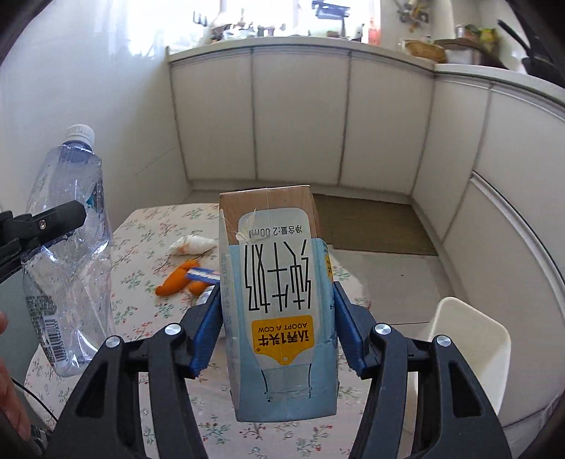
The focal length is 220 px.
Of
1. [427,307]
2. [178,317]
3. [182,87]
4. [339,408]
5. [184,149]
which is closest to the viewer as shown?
[339,408]

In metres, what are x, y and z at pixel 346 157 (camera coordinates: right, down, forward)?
(0.311, -0.350, 0.922)

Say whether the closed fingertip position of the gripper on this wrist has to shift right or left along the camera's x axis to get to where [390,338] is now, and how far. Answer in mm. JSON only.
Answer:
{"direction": "right", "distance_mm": 40}

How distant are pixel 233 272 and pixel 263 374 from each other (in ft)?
0.165

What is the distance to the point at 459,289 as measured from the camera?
0.557m

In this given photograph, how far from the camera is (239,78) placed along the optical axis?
2.449 ft

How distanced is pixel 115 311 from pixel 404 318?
2.462 feet

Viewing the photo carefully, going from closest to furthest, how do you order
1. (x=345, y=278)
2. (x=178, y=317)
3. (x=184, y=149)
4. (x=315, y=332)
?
1. (x=315, y=332)
2. (x=178, y=317)
3. (x=345, y=278)
4. (x=184, y=149)

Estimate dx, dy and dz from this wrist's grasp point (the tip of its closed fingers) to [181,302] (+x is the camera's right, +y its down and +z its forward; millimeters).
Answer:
(-165, 79, 201)

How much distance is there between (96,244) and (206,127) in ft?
3.164

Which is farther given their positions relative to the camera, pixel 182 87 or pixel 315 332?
pixel 182 87

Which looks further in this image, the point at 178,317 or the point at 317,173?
the point at 317,173

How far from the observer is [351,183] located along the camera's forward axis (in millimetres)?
1004

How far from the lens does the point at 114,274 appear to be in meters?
0.365

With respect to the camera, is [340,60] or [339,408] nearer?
[339,408]

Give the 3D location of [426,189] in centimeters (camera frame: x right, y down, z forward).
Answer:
(67.7, -20.4, 81.5)

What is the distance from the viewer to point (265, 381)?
8.3cm

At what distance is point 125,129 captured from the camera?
1.924 feet

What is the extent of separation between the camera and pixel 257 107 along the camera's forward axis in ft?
2.716

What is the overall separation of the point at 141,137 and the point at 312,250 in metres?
0.899

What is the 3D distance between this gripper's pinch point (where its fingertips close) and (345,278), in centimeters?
27.8

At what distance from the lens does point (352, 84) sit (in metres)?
0.703

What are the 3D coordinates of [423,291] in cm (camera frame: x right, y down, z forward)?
(51.4, 20.3, 62.8)

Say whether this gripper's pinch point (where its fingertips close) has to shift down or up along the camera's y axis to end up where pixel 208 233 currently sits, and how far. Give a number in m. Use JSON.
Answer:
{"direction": "up", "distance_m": 0.037}

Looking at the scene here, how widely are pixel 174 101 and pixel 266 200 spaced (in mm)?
1072

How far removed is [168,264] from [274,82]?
802mm

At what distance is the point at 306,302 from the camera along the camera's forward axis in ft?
0.304
